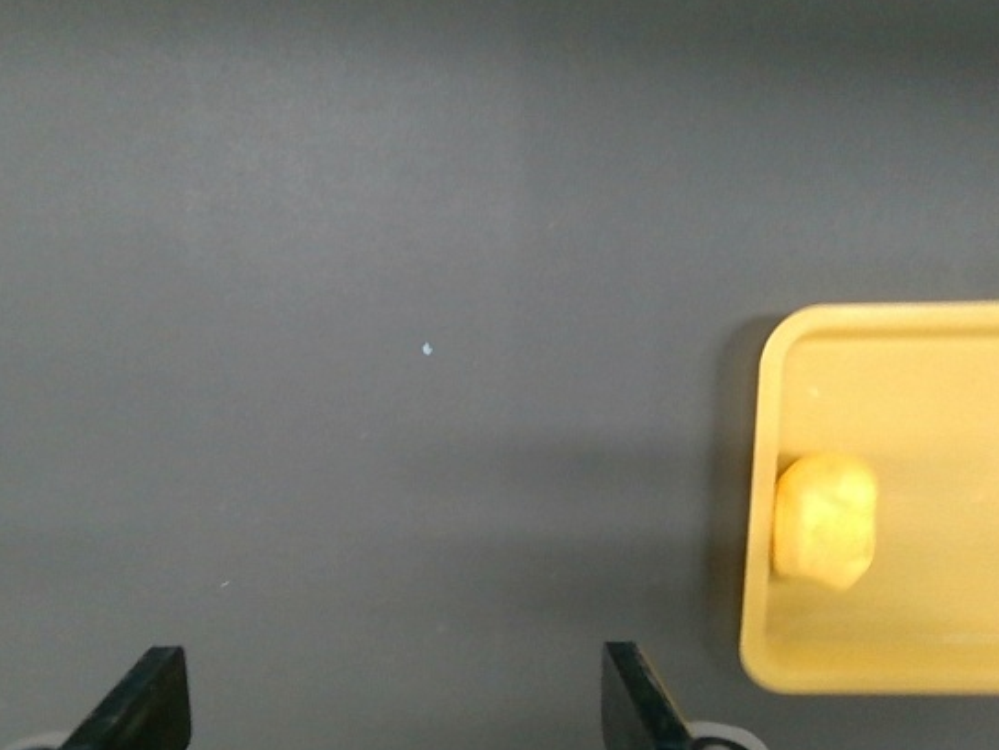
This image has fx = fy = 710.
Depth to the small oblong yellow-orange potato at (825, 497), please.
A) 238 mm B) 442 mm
B

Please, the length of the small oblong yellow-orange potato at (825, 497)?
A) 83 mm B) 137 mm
A

